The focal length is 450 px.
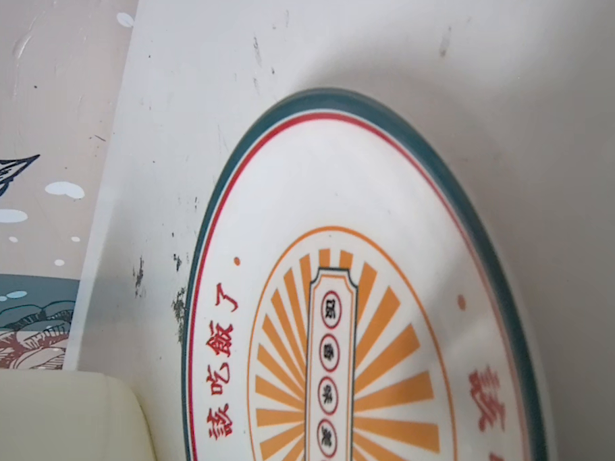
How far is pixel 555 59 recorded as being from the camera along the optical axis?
3.45 inches

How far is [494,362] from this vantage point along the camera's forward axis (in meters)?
0.088

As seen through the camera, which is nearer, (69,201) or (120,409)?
(120,409)

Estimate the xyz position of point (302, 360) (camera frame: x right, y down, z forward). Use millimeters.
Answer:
(0, 42, 158)

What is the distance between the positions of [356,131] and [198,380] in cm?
13.9

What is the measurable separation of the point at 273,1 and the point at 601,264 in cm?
16.7

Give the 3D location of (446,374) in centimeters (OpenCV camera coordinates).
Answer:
(3.3, 3.2, 10.3)

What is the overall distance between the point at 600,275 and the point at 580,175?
1.9cm

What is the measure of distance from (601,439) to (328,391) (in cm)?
8.7

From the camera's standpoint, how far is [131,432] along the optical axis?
0.304 meters

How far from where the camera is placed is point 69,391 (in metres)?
0.311

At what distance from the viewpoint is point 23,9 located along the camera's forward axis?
0.386 metres

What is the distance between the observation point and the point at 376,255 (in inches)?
4.96

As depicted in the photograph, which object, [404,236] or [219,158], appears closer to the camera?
[404,236]

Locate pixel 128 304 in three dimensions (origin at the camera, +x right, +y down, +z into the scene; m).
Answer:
(-0.123, 0.053, 0.376)

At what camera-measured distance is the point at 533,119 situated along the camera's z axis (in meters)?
0.091

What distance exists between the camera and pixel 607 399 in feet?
0.242

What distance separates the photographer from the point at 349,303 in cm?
13.7

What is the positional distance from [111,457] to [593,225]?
0.290 meters

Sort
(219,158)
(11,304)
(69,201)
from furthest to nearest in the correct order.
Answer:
(11,304) → (69,201) → (219,158)

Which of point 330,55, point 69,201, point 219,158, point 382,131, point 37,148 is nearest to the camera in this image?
point 382,131

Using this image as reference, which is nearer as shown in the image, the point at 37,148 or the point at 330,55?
the point at 330,55

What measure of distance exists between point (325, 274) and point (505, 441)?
76 millimetres
